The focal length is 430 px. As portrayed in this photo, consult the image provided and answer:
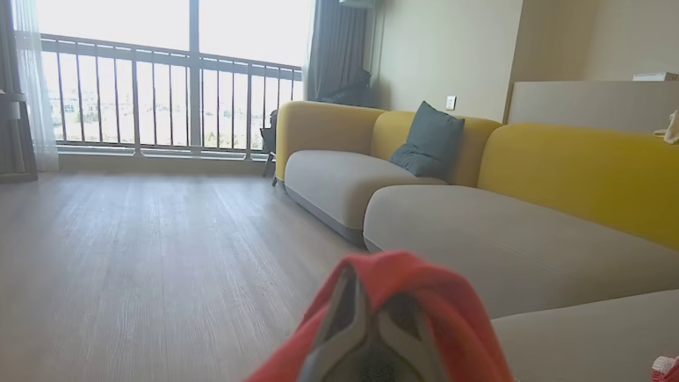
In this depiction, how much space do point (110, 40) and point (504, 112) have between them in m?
2.54

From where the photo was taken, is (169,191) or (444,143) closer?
(444,143)

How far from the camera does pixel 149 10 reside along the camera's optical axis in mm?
3042

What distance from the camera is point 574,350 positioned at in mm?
522

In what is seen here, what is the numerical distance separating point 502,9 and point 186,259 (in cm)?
184.1

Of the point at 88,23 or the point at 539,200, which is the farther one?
the point at 88,23

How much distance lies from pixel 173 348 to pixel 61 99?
2.50m

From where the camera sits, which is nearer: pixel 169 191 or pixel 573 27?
pixel 573 27

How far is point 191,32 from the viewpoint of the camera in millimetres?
3154

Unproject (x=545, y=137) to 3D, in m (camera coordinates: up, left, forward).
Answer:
(0.198, -0.745, 1.512)

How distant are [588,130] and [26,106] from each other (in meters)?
2.85

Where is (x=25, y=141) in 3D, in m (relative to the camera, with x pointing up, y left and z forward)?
(0.275, 1.775, 2.608)

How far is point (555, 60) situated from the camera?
2063 mm

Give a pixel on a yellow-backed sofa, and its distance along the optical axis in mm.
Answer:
(617, 176), 1232 mm

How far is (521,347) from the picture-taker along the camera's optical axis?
21.65 inches

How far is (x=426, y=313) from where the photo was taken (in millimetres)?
86

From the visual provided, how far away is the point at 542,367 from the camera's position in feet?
1.66

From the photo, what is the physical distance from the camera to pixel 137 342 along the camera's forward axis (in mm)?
1107
